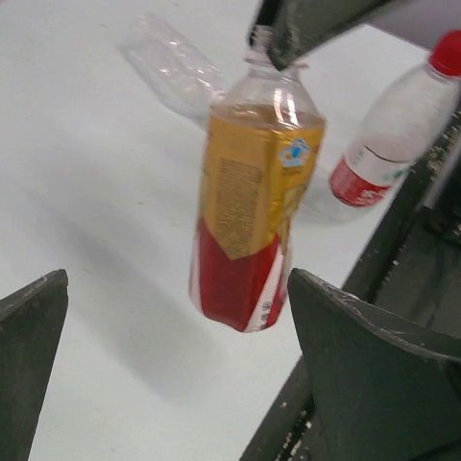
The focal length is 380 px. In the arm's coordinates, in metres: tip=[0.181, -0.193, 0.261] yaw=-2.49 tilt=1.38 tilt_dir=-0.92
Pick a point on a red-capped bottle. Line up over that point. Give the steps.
Red-capped bottle: at (390, 143)
Where the gripper would land: (175, 372)
Gap right in the image ≈ 0.191 m
Gap up in the image ≈ 0.174 m
Image right, in the arm's axes = (cos(yaw), sin(yaw)) = (cos(-2.49), sin(-2.49)) = (-0.795, -0.606)
Image up, in the arm's axes = (-sin(yaw), cos(yaw)) = (0.606, -0.795)
Move = gap right * image right + gap up * image up = 0.191 * (-0.795, -0.606) + 0.174 * (0.606, -0.795) = (-0.046, -0.254) m
New position = tip + move = (0.181, -0.193) + (-0.046, -0.254) = (0.135, -0.447) m
Distance to move = sqrt((-0.046)^2 + (-0.254)^2) = 0.258 m
Already lined up (within 0.02 m)? 0.258 >= 0.02, so no
